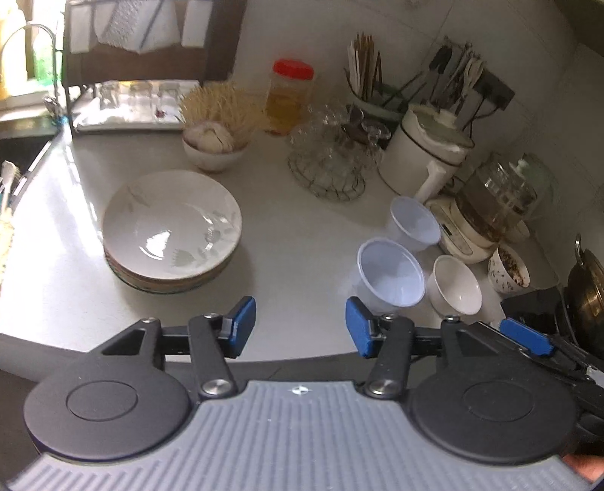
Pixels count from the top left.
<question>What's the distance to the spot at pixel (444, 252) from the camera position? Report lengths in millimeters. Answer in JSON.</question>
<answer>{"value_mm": 550}</answer>
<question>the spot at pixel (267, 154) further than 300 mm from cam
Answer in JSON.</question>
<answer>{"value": true}</answer>
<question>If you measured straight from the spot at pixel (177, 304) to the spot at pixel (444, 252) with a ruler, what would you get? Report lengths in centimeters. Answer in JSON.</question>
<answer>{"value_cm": 51.4}</answer>
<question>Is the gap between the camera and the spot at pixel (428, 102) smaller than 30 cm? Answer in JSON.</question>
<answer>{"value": false}</answer>
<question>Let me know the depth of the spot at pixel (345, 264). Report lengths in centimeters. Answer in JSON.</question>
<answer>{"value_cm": 44.0}</answer>
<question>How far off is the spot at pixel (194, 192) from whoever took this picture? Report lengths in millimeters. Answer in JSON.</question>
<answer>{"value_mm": 390}</answer>
